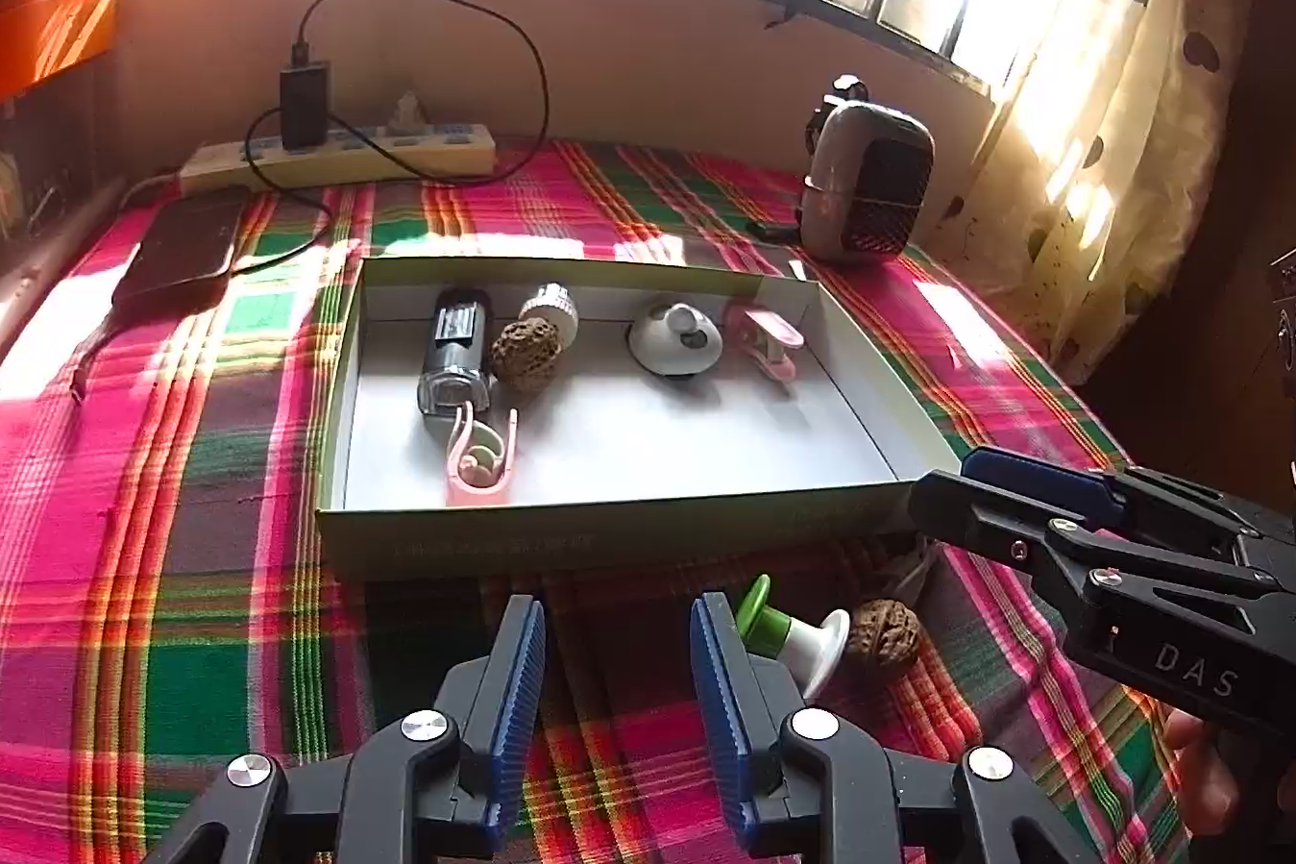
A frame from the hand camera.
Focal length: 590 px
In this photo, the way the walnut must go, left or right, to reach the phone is left.
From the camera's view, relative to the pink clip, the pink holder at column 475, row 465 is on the left.
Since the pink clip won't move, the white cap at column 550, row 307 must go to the right in the image to meet it.
